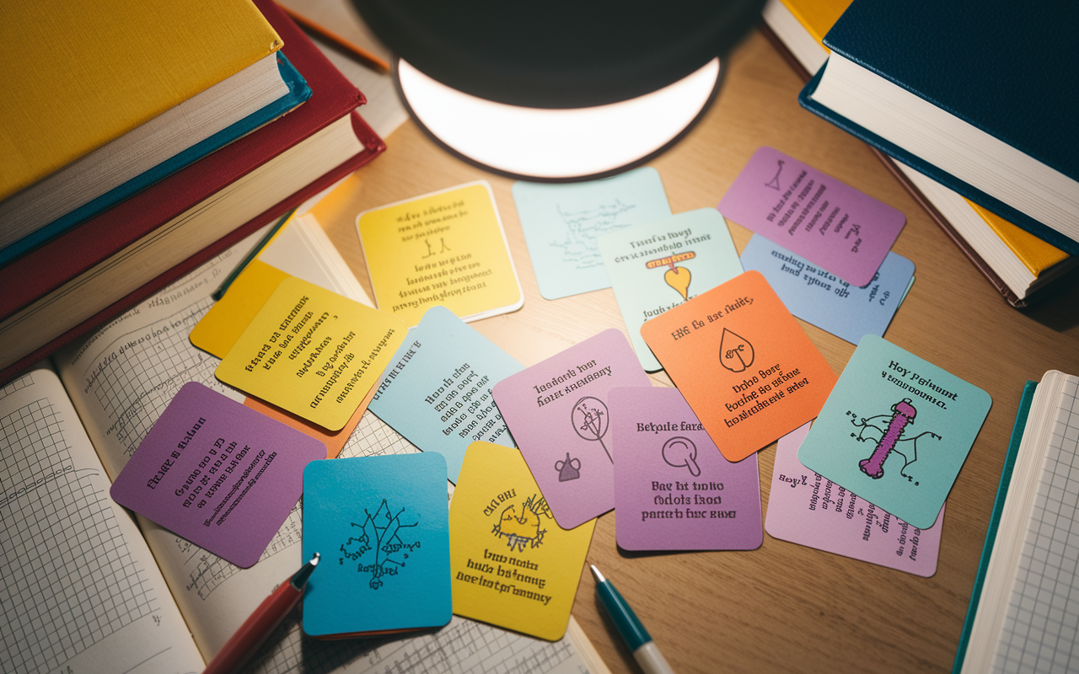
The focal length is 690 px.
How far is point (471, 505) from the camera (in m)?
0.32
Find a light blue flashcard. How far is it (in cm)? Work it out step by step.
Pixel: (896, 431)
Edges: (863, 499), (931, 362)
Size in the image = sqrt((931 - 863)^2 + (499 - 362)^2) = 153 px
True size ≈ 7.3 cm
Distance from the camera = focal length * true size / size in the image = 690 * 7.3 / 153 = 32.9 cm
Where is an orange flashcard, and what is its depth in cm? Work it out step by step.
Pixel: (740, 365)
Edges: (684, 304), (801, 425)
Size in the image = sqrt((801 - 684)^2 + (425 - 304)^2) = 168 px
True size ≈ 8.3 cm
Distance from the camera = focal length * true size / size in the image = 690 * 8.3 / 168 = 34.1 cm
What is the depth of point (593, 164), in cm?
28.9
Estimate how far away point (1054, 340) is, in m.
0.35
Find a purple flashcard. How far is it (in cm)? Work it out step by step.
Pixel: (217, 473)
Edges: (124, 466), (301, 481)
Size in the image = sqrt((301 - 124)^2 + (481 - 466)^2) = 178 px
True size ≈ 8.5 cm
Distance from the camera = focal length * true size / size in the image = 690 * 8.5 / 178 = 32.9 cm
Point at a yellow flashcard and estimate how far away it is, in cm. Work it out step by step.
Pixel: (511, 546)
Edges: (476, 442), (547, 639)
Size in the image = sqrt((547 - 476)^2 + (639 - 442)^2) = 209 px
True size ≈ 9.6 cm
Distance from the camera = focal length * true size / size in the image = 690 * 9.6 / 209 = 31.7 cm
